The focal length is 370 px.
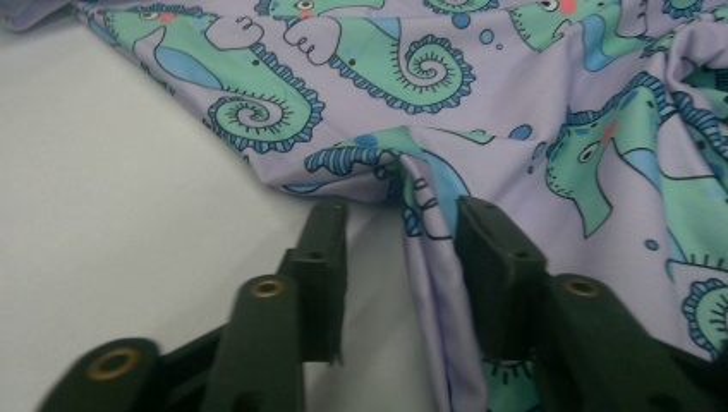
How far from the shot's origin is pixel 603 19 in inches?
6.72

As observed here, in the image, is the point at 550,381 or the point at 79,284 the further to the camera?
the point at 79,284

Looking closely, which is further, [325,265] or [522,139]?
[522,139]

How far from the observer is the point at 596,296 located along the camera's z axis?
0.06 m

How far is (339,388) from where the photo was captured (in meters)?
0.09

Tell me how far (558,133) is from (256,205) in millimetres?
105

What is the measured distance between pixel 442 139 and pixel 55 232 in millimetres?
126

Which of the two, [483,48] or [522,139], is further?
[483,48]

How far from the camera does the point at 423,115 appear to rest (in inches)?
5.39

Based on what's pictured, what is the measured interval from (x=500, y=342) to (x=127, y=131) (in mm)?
146

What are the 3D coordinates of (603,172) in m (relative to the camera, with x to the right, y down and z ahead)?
(0.065, -0.009, 0.100)

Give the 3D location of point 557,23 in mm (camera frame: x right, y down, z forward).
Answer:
(87, -83, 168)

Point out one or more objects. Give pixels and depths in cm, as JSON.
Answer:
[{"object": "cloth", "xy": [515, 84], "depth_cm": 14.7}]

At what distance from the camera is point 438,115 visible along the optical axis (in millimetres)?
137

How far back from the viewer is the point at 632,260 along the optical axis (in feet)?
0.28

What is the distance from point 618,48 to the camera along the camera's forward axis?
16.5cm

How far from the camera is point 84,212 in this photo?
0.12 metres
